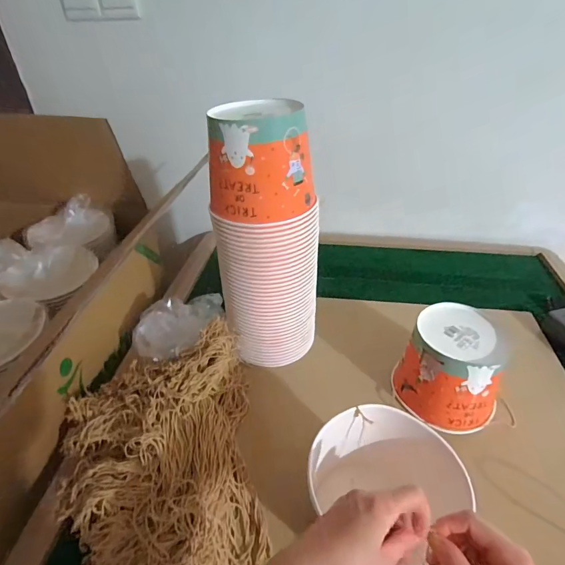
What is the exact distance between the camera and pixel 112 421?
1.801ft

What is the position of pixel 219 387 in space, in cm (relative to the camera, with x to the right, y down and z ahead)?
(-9.9, 16.6, 59.9)

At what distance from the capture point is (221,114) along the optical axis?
0.508 m

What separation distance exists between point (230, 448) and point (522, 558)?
1.138 ft

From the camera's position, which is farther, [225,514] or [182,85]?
[182,85]

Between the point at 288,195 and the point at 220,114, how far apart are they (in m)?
0.140

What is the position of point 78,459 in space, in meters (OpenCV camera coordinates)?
(-0.286, 0.248, 0.531)

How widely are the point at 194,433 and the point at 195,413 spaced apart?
3.2cm

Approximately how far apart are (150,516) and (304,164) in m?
0.477

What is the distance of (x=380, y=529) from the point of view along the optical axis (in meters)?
0.302

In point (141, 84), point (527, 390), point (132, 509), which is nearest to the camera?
point (132, 509)

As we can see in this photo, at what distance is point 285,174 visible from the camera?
1.621ft

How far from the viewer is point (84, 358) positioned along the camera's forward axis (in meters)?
0.649

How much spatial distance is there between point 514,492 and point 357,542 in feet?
1.150

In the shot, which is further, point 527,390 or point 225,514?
point 527,390

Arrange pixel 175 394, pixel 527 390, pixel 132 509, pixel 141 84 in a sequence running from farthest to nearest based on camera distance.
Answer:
pixel 141 84
pixel 527 390
pixel 175 394
pixel 132 509

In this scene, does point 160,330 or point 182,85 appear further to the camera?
point 182,85

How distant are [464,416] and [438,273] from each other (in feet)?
1.498

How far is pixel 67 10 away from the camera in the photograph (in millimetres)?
841

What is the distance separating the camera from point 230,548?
0.455 metres

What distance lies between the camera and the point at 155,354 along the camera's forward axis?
656 millimetres

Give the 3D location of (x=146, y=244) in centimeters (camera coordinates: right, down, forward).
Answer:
(-31.6, -8.8, 88.2)

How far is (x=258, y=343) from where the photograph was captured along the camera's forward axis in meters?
0.635
